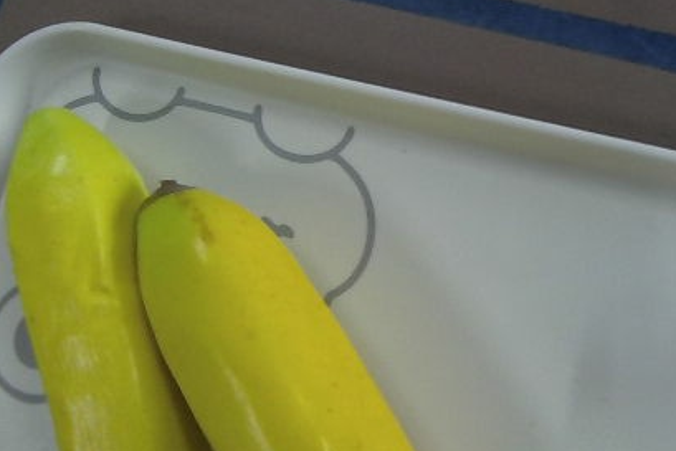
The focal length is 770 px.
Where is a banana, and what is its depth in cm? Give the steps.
Pixel: (301, 428)
Edges: (190, 409), (339, 326)
Size in the image = sqrt((339 - 190)^2 + (409 - 326)^2) = 171 px
Real size: about 3.8 cm
Distance = focal length * real size / size in the image = 770 * 3.8 / 171 = 17.1 cm
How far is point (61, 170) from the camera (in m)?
0.20
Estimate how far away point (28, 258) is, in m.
0.20
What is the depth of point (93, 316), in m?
0.19
